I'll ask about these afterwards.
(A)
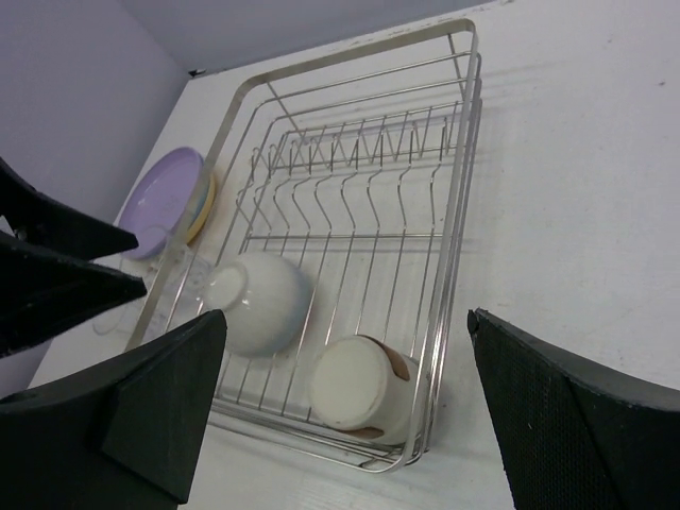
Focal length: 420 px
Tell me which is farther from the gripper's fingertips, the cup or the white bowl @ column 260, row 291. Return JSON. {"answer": "white bowl"}
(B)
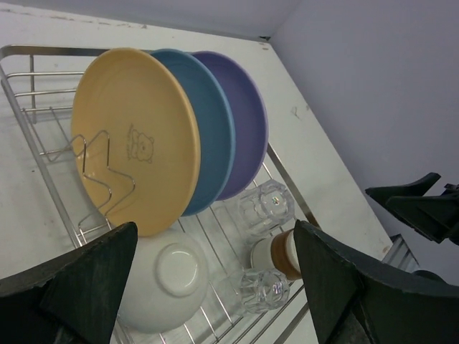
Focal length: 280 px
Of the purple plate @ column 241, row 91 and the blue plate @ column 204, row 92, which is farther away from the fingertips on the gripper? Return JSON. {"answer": "purple plate"}
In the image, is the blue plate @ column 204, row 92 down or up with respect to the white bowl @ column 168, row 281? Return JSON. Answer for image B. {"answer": "up"}
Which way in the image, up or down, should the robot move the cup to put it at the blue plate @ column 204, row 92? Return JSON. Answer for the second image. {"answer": "up"}
